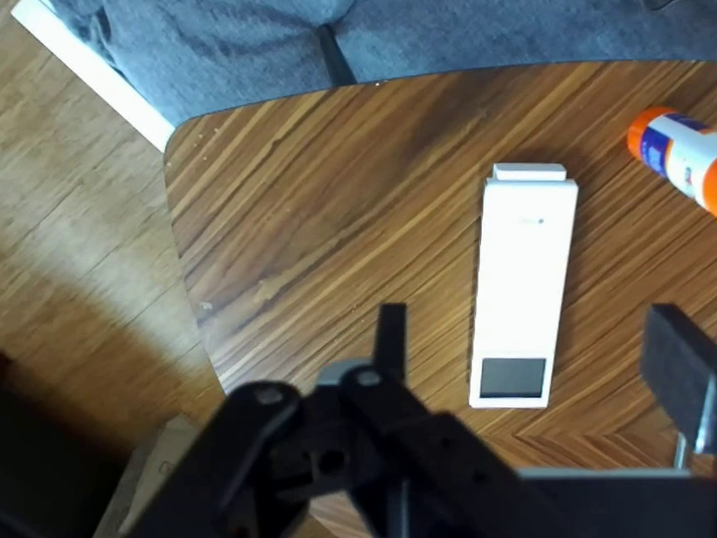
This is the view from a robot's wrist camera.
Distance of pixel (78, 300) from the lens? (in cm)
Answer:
144.1 cm.
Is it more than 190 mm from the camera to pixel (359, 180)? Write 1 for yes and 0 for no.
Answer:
1
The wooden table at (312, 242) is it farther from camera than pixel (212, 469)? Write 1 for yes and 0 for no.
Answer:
1
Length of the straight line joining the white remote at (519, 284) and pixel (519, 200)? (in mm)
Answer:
My estimate is 44 mm.
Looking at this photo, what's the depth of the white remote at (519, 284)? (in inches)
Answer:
It's 11.7 in away.
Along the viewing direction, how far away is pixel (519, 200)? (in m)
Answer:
Roughly 0.280 m.
